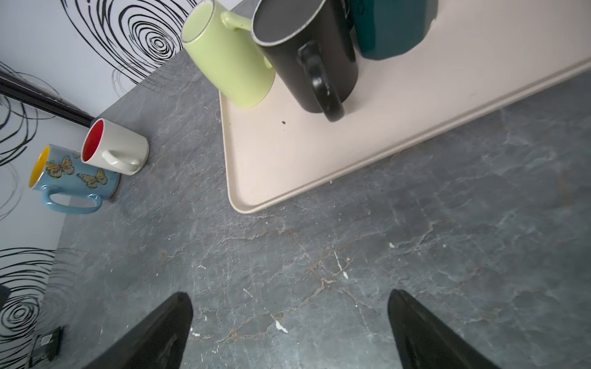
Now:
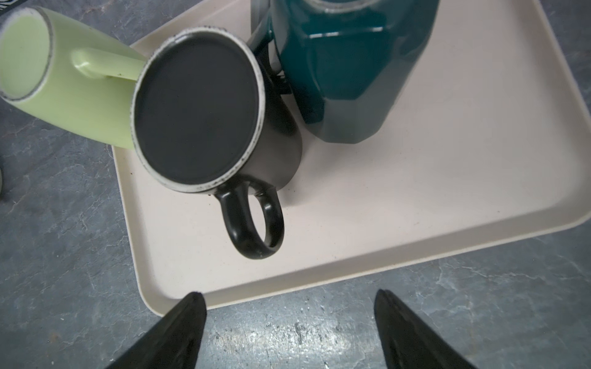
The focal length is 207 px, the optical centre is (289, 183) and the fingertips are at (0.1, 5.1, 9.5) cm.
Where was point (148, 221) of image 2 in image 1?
[237, 153]
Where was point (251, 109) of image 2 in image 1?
out of view
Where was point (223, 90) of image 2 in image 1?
out of view
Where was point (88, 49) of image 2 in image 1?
[229, 12]
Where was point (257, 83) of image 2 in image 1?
out of view
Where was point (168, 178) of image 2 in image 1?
[266, 41]
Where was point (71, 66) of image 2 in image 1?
[220, 21]
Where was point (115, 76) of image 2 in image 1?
[239, 27]
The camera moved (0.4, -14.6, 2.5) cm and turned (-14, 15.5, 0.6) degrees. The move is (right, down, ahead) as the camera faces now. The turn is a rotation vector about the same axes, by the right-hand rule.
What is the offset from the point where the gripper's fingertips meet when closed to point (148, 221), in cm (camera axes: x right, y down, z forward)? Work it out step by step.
Match in image 1: (237, 153)
Lens distortion: small
Corrected for the turn = (237, 153) rotated by (14, -15.5, -0.6) degrees = (164, 92)
Disparity in y = 92 - 221 = -129 px
Pixels from centre = 92 - 183 = -91 px
Depth = (focal length * move down - pixels from centre * move ahead) / disparity = (207 * (-14.6) - (-91) * 2.5) / (-129) = (-3022.2 - (-227.5)) / (-129) = -2794.7 / (-129) = 21.7 cm
Right of the camera ~ -14.9 cm
Down from the camera ~ 3.7 cm
From the fingertips = (right, down, depth) - fingertips = (-14.9, 3.7, 21.7) - (0.1, 5.1, 9.5) = (-15.0, -1.4, 12.2) cm
Between the fingers? no
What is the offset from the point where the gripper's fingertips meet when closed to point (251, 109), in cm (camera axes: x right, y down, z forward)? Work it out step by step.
Match in image 1: out of view, so can't triangulate
Depth by eye ~ 9.7 cm
Right of the camera ~ -1.8 cm
Down from the camera ~ -3.2 cm
From the fingertips = (right, down, depth) - fingertips = (-1.8, -3.2, 9.7) - (0.1, 5.1, 9.5) = (-1.9, -8.3, 0.2) cm
Between the fingers? no
